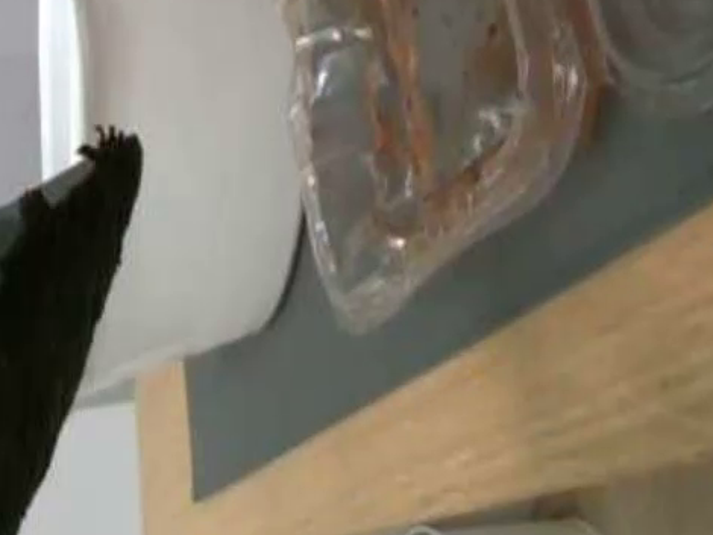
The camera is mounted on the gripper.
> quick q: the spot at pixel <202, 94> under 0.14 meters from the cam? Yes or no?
no
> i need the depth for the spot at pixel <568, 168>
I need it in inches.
roughly 6.7 inches
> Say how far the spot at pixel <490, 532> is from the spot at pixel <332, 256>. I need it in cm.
roughly 98.8 centimeters
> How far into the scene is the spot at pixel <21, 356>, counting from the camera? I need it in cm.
roughly 9.3 centimeters
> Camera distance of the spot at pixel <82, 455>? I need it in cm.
roughly 98.4 centimeters
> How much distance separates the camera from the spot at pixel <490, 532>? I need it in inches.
roughly 44.2 inches
